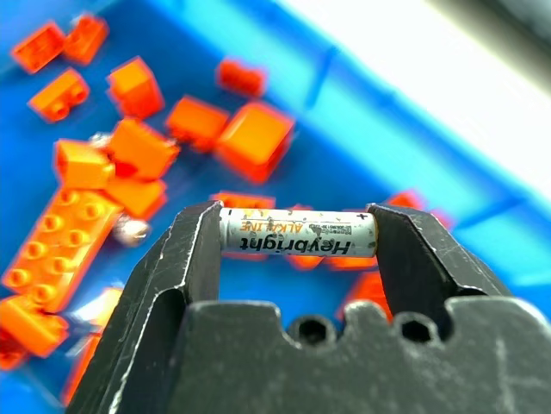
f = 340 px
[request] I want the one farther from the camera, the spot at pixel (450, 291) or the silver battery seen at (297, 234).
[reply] The silver battery seen at (297, 234)
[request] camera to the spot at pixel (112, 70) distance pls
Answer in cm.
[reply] About 21 cm
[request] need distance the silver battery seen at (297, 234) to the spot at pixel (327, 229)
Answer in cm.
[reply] About 1 cm
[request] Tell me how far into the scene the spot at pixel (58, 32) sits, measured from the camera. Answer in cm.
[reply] About 20 cm
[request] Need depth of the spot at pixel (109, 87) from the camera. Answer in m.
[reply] About 0.20 m
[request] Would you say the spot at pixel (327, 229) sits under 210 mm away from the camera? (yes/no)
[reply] Yes
